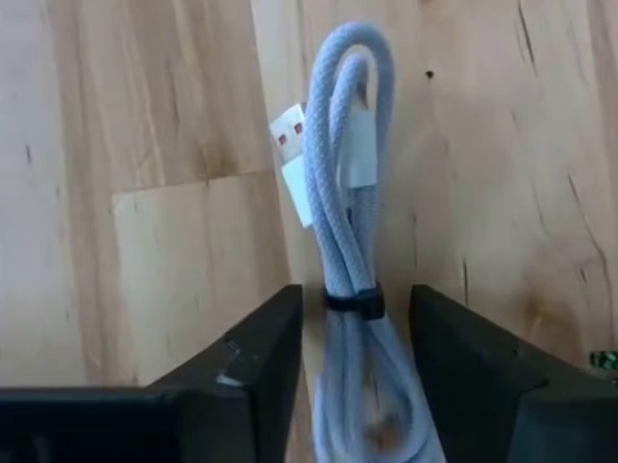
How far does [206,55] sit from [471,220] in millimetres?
79

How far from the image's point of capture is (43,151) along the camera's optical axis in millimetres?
107

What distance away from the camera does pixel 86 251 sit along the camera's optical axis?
10.7 cm

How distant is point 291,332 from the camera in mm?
83

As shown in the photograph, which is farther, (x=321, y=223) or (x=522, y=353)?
(x=321, y=223)

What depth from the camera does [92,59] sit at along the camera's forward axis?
10.6cm

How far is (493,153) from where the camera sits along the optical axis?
10.4cm

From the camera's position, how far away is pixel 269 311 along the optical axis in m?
0.086

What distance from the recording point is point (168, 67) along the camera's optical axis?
106 millimetres

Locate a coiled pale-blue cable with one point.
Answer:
(349, 232)

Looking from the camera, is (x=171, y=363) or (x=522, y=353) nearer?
(x=522, y=353)

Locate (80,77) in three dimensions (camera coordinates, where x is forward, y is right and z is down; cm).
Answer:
(10.6, -5.7, -3.9)

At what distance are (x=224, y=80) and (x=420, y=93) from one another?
0.049m

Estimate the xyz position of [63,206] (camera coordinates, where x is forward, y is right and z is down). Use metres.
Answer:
(0.107, -0.062, -0.006)

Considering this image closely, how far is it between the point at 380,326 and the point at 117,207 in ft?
0.234

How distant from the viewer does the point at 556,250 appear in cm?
10.4

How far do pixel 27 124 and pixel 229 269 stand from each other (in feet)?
0.205
